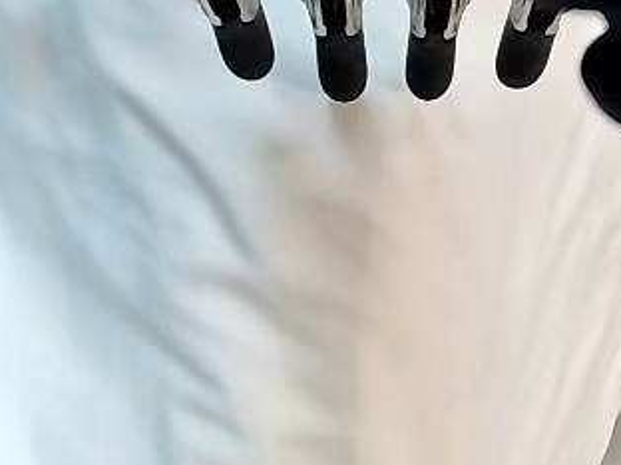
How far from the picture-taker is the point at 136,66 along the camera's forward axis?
235 millimetres

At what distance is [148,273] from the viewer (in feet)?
0.810

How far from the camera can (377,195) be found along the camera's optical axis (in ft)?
0.936

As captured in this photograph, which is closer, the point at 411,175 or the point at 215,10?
the point at 215,10

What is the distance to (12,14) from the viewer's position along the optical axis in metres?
0.231

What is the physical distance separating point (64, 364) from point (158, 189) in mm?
71

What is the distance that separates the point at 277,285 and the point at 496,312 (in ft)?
0.545

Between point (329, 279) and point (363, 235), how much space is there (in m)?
0.026

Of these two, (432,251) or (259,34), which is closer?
(259,34)

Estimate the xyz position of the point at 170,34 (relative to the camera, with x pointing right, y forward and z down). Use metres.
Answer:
(-0.048, 0.234, -0.071)

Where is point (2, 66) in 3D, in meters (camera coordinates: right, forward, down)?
(-0.103, 0.236, -0.057)

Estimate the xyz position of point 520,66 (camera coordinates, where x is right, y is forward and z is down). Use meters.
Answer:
(0.059, 0.168, -0.047)

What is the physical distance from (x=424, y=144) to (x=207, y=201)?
4.32 inches

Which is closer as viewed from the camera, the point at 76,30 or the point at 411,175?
the point at 76,30

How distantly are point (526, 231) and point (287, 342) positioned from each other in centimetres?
18.1

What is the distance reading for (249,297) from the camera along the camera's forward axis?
25.9 cm

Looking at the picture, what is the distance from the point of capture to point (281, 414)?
27.3 centimetres

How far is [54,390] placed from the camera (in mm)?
245

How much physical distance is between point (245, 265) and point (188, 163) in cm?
4.5

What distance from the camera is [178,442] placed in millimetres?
255

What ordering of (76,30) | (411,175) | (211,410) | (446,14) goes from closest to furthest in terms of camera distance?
(446,14), (76,30), (211,410), (411,175)

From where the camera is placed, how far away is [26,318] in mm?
245

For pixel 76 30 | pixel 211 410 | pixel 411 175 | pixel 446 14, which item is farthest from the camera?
pixel 411 175
